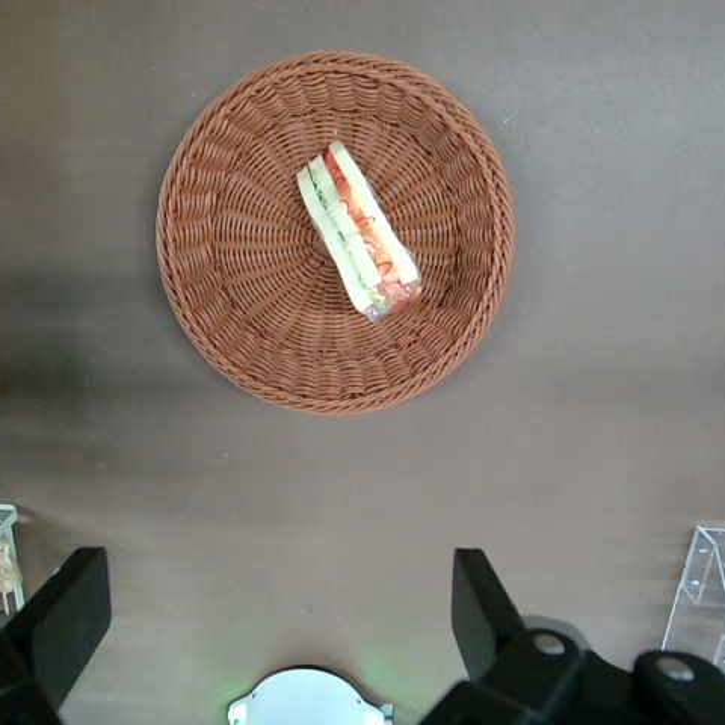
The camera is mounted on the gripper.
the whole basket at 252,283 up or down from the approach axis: up
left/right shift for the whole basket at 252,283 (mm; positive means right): -55
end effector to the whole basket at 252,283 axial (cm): 39
